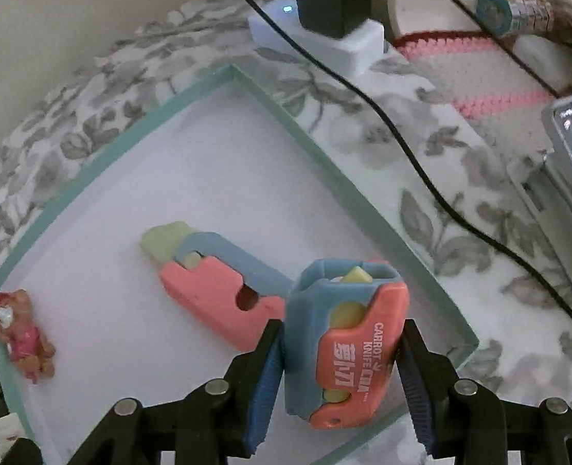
Which one is closer up, point (207, 456) or point (146, 61)?
Point (207, 456).
Which one is closer up, point (143, 288) or point (237, 346)?
Point (237, 346).
Which one is closer up, point (182, 131) or point (194, 357)?
Point (194, 357).
depth of point (91, 312)
0.178 metres.
Distance between point (91, 312) and point (182, 131) please
0.140 metres.
From point (207, 456), how far is point (146, 61)?
0.345 metres.
distance point (143, 288) and point (237, 346)
0.076 metres.
